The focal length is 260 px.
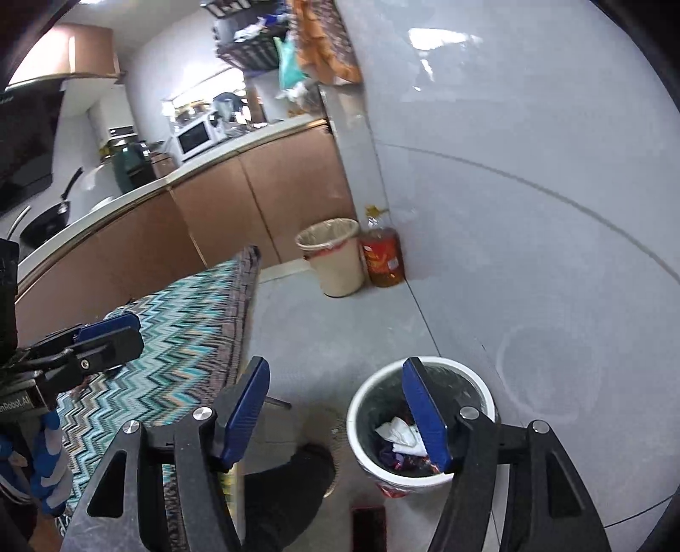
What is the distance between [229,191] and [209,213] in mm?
171

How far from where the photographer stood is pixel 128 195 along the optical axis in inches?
31.70

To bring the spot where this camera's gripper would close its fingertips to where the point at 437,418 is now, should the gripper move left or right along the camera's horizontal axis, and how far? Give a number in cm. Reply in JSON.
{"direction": "right", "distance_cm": 3.2}

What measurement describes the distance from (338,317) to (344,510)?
74.4cm

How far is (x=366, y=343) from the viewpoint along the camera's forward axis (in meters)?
0.920

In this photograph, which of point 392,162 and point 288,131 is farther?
point 288,131

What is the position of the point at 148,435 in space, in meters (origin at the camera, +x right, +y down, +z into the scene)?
(-0.062, 0.047, 0.061)

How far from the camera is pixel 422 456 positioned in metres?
0.433

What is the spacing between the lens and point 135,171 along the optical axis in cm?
104.8

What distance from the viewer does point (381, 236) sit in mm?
1035

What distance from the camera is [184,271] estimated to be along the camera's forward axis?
1.197m

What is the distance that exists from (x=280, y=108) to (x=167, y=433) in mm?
1867

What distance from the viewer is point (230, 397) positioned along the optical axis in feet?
0.273

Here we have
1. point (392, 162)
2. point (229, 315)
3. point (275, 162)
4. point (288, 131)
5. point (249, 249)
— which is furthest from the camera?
point (275, 162)

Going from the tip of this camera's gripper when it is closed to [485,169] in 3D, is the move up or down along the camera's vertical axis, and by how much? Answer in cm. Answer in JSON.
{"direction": "up", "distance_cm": 18.7}

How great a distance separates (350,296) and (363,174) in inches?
21.15

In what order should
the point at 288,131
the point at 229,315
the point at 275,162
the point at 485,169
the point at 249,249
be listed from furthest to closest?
the point at 275,162 → the point at 288,131 → the point at 249,249 → the point at 229,315 → the point at 485,169

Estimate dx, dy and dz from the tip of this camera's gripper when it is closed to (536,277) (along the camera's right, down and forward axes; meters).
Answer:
(0.207, -0.055, 0.085)

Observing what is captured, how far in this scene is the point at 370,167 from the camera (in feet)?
3.227

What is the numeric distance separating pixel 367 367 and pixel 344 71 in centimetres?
101.7

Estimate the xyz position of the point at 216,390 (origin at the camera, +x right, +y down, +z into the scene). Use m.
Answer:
(-0.138, 0.111, 0.265)

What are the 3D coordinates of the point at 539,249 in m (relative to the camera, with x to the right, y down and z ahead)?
(0.199, -0.045, 0.196)

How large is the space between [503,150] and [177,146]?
204.1cm

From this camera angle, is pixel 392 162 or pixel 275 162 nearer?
pixel 392 162

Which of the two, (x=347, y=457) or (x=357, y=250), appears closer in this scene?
(x=347, y=457)

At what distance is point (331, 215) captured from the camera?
1.282m

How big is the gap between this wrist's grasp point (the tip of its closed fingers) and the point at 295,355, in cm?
86.9
